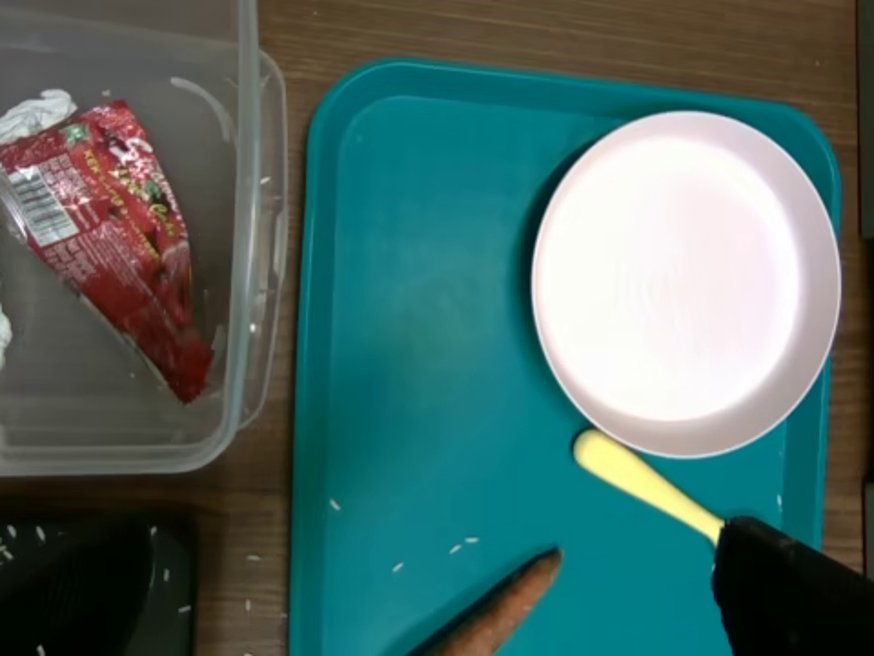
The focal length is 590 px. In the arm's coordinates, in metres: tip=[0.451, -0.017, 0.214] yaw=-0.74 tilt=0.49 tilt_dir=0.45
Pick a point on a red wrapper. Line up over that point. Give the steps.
Red wrapper: pixel (79, 183)
Going straight down, the gripper lands at: (352, 393)
Error right in the picture: about -0.122 m
Error up in the picture: about 0.097 m
Picture right, in the arm's axes = (cos(yaw), sin(yaw)) = (cos(-0.74), sin(-0.74)) = (0.738, -0.674)
Picture up, in the arm's axes = (-sin(yaw), cos(yaw)) = (0.674, 0.738)
Move = error right * picture right + error up * picture up = -0.122 * (0.738, -0.674) + 0.097 * (0.674, 0.738) = (-0.025, 0.154) m
Target = tip + move = (0.451, -0.017) + (-0.025, 0.154) = (0.426, 0.137) m
Length of the move = sqrt((-0.025)^2 + 0.154^2) = 0.156 m
Already lined up (within 0.02 m)? 0.156 >= 0.02, so no
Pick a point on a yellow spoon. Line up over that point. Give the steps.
Yellow spoon: pixel (605, 456)
Going straight down, the gripper lands at: (352, 393)
Error right in the picture: about 0.136 m
Error up in the picture: about -0.035 m
Picture right, in the arm's axes = (cos(yaw), sin(yaw)) = (cos(-0.74), sin(-0.74)) = (0.738, -0.674)
Picture up, in the arm's axes = (-sin(yaw), cos(yaw)) = (0.674, 0.738)
Move = error right * picture right + error up * picture up = 0.136 * (0.738, -0.674) + (-0.035) * (0.674, 0.738) = (0.077, -0.117) m
Target = tip + move = (0.451, -0.017) + (0.077, -0.117) = (0.528, -0.134) m
Length of the move = sqrt(0.077^2 + (-0.117)^2) = 0.140 m
Already lined up (within 0.02 m)? 0.140 >= 0.02, so no
